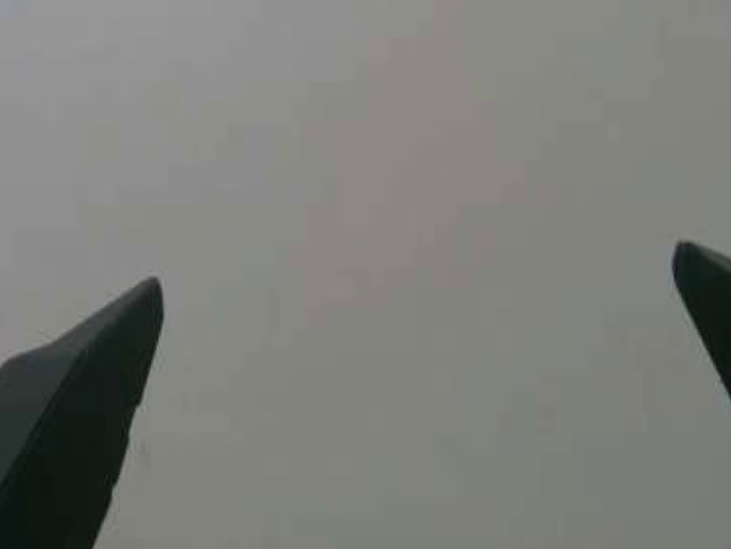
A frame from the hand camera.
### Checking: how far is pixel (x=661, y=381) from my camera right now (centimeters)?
69.9 cm.

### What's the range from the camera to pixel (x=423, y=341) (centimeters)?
I'd say 68.4 cm.

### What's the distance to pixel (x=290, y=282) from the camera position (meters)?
Its depth is about 0.679 m.

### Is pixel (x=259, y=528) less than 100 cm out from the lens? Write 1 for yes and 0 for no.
1

